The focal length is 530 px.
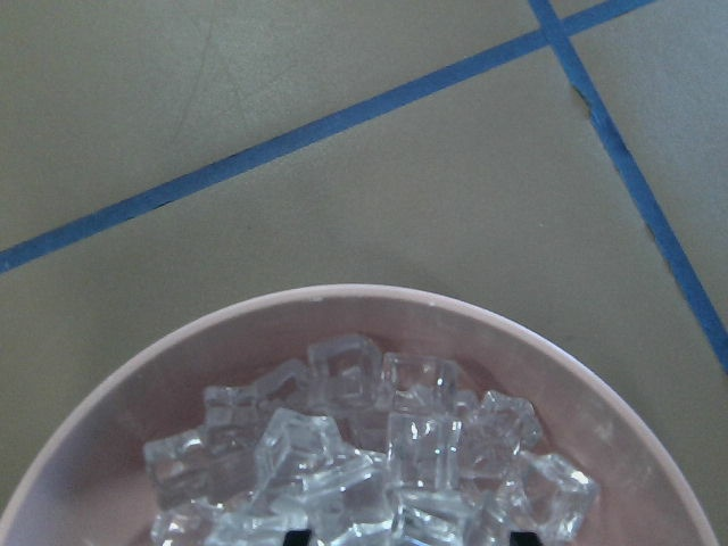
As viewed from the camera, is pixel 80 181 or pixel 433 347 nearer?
pixel 433 347

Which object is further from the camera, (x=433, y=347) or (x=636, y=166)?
(x=636, y=166)

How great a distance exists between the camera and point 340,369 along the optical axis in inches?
7.39

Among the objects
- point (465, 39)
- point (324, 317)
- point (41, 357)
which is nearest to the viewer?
point (324, 317)

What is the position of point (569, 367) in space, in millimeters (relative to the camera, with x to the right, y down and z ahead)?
(56, 26, 143)

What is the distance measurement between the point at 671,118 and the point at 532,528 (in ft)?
0.669

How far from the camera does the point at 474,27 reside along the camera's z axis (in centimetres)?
26.7

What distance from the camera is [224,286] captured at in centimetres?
24.7

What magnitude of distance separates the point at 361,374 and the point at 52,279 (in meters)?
0.162

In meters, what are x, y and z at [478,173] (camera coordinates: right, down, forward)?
(0.055, -0.047, 0.255)

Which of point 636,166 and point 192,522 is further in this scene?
point 636,166

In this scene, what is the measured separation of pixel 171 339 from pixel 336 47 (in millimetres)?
183

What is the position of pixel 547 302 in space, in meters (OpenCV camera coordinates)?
(0.085, 0.014, 0.245)

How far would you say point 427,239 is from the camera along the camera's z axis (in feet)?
0.820

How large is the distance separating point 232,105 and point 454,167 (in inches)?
4.48

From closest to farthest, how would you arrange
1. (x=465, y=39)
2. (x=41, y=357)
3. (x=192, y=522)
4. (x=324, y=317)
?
(x=324, y=317) → (x=192, y=522) → (x=41, y=357) → (x=465, y=39)

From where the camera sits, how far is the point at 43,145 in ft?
0.848

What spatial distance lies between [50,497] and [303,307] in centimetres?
8.9

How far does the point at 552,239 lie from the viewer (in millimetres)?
250

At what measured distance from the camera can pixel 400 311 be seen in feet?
0.511

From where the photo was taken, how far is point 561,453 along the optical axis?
183mm

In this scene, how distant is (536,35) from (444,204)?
100 mm

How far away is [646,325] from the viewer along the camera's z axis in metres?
0.243
